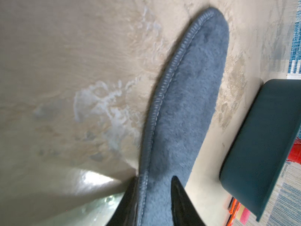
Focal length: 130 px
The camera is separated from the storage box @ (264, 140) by 7.4 inches.
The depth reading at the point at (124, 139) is 3.0 inches.
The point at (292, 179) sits 22.8 inches from the camera.
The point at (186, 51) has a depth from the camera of 3.1 inches.
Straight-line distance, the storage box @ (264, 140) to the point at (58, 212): 10.0 inches.
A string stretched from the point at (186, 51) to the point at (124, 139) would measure 2.6 inches.
